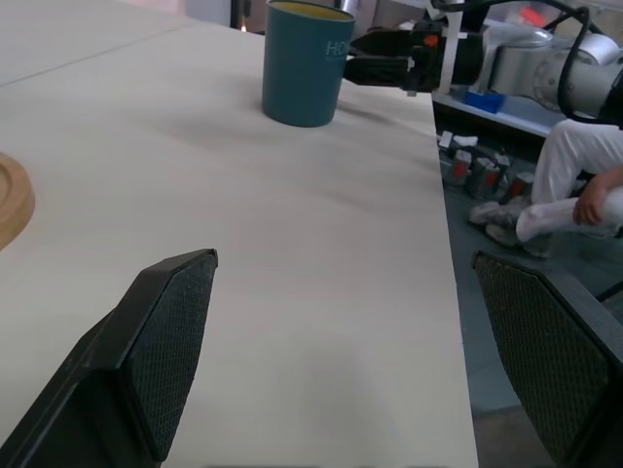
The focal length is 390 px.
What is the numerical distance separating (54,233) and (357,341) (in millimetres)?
166

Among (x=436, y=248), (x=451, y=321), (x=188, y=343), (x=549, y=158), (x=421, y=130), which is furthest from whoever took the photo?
(x=549, y=158)

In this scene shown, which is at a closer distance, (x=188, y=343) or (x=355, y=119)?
(x=188, y=343)

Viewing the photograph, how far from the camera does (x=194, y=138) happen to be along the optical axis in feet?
0.99

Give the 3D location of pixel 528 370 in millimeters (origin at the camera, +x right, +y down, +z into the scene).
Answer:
(43, 27, 76)

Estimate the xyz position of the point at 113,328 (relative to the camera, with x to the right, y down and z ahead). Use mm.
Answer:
(-33, 15, 63)

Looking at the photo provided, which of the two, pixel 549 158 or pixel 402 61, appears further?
pixel 549 158

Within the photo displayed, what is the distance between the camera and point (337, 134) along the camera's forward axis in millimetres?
360

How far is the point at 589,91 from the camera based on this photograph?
0.32 metres

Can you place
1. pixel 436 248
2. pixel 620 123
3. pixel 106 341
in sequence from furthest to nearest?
pixel 620 123 → pixel 436 248 → pixel 106 341

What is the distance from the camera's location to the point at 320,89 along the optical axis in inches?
13.40

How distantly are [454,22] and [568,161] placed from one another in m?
1.06

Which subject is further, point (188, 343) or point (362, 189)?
point (362, 189)

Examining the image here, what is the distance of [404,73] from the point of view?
1.206 ft

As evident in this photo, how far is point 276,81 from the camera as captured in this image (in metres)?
0.34

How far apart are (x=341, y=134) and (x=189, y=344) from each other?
12.18 inches

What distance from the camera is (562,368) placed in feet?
0.22

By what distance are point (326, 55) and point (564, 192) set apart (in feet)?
3.94

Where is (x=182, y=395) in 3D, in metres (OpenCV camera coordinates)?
(-0.026, 0.032, 0.076)

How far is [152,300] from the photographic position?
0.222ft

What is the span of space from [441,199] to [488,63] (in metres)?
0.16

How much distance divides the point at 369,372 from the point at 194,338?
97 mm

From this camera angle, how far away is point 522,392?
0.257 ft
